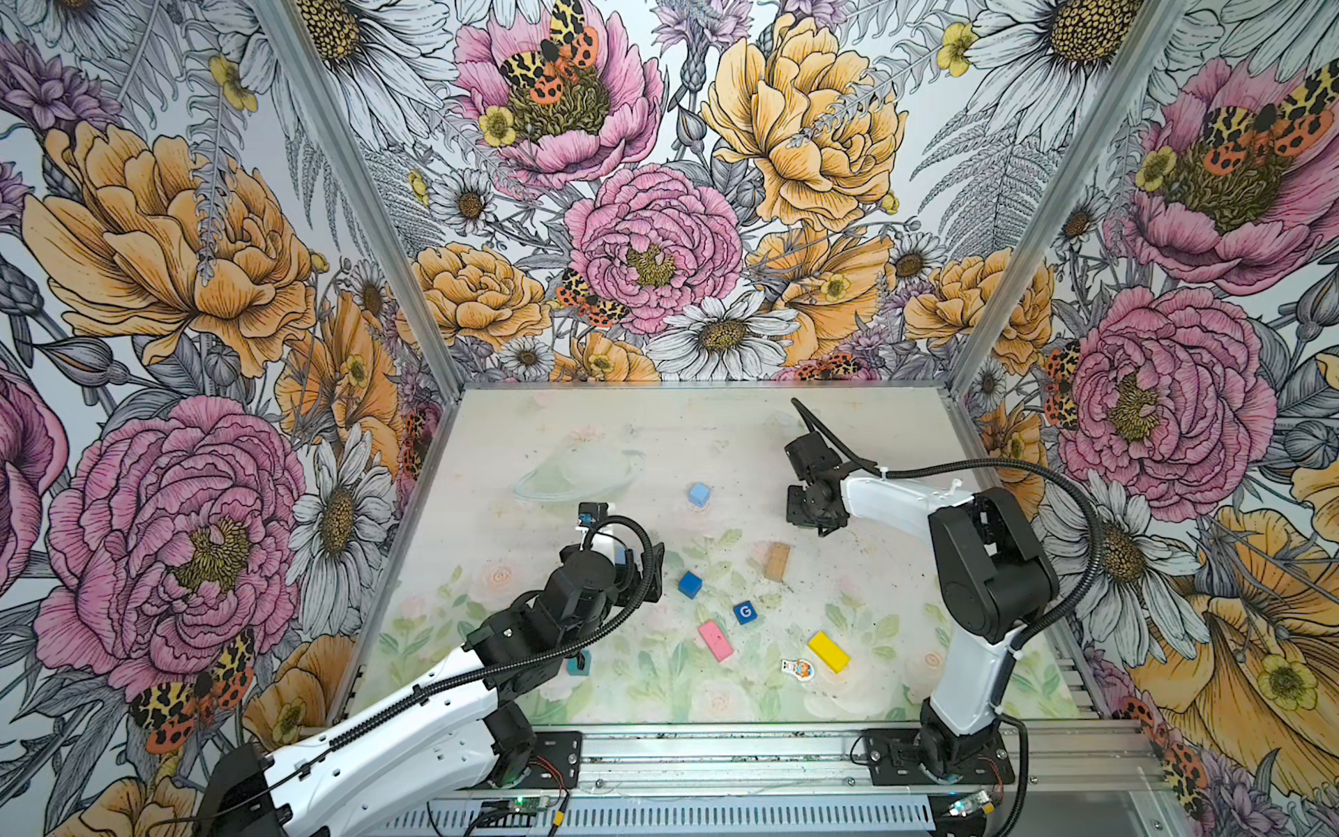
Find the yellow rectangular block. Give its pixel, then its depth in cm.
(821, 639), 85.9 cm
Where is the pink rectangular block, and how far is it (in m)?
(713, 633), 0.864 m
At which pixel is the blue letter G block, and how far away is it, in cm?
(744, 612), 88.2 cm
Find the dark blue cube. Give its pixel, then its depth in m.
(689, 584), 0.913 m
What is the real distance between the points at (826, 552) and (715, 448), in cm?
31.2
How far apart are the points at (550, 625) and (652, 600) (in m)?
0.167
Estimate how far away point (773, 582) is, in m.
0.931
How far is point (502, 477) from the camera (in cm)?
107.4
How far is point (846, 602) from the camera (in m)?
0.911
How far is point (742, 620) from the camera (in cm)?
88.6
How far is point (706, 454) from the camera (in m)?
1.125
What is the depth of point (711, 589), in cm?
92.3
